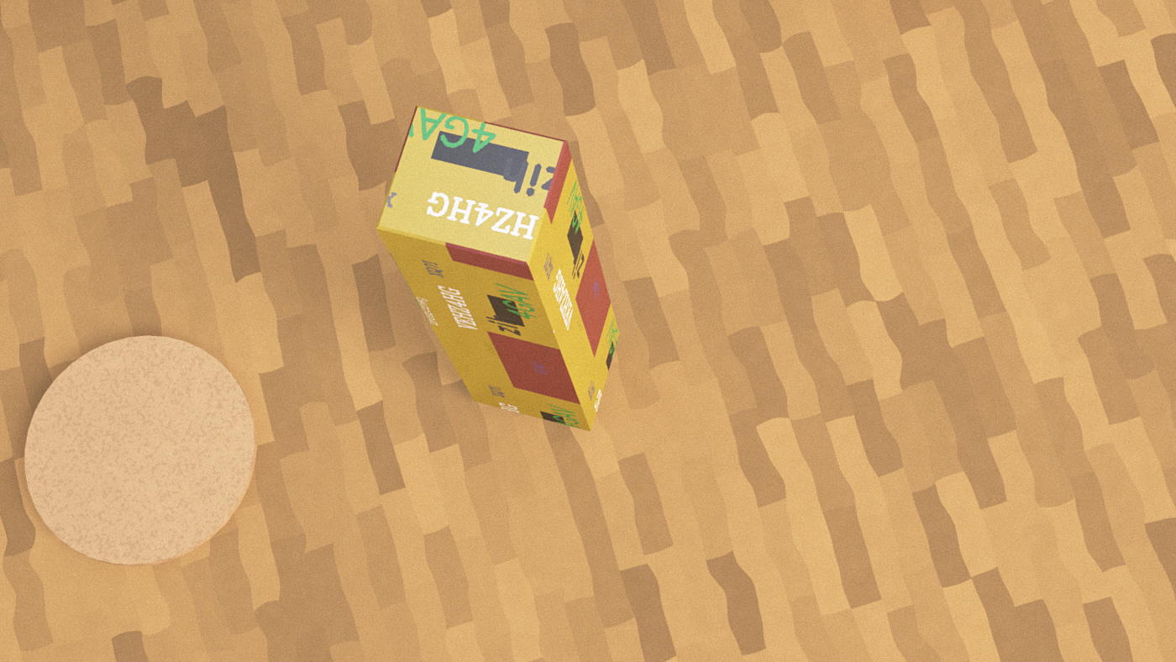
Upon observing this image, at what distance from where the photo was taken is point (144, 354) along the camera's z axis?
0.782m

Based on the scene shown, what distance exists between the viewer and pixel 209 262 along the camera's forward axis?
0.795 m

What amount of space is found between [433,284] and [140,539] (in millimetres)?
202

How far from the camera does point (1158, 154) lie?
0.772 meters

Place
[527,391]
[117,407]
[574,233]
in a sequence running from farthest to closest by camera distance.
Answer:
1. [117,407]
2. [527,391]
3. [574,233]

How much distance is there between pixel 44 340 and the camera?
792 mm

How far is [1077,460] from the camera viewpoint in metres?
0.743

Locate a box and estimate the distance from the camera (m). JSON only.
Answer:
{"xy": [503, 264], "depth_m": 0.583}

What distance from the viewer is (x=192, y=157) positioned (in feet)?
2.650

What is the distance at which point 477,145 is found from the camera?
0.588 m

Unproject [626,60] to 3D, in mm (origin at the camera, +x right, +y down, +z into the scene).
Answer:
(15, -105, 803)

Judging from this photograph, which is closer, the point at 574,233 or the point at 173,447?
the point at 574,233

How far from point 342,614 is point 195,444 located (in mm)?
85

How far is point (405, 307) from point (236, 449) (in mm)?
82

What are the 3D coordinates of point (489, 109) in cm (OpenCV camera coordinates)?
(-3.8, -8.5, 80.2)

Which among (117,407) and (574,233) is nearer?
(574,233)

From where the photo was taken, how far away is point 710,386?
76.3 centimetres

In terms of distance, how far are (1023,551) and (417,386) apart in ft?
0.748
